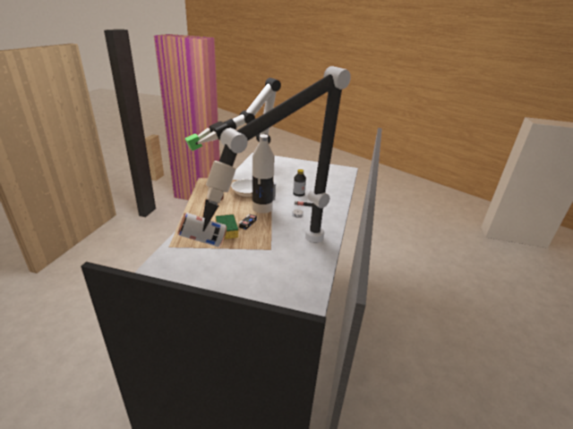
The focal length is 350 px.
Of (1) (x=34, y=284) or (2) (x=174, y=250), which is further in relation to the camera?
(1) (x=34, y=284)

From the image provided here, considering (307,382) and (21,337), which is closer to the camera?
(307,382)

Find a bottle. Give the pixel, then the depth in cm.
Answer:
(299, 183), 154.9 cm

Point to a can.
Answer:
(196, 232)

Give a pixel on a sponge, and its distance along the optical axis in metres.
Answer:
[230,225], 1.276 metres

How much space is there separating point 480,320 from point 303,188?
4.463 feet

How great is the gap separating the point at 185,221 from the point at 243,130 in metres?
0.292

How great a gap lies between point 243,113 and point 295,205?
1.625 ft

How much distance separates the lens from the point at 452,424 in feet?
4.957

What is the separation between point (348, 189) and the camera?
1.671 m

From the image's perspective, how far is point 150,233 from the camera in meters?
2.607

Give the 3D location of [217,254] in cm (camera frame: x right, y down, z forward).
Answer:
(-23.5, 13.5, 119.3)

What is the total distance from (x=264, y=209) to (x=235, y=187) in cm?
23.0

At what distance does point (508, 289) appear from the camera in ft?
7.493

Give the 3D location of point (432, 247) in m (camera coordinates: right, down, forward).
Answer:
(1.101, 0.246, 2.650)

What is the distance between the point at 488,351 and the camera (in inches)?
72.76

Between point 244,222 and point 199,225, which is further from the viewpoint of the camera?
point 244,222

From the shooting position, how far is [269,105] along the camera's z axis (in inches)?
66.07

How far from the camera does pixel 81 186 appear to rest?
239.2 centimetres

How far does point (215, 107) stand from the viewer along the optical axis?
274.3cm
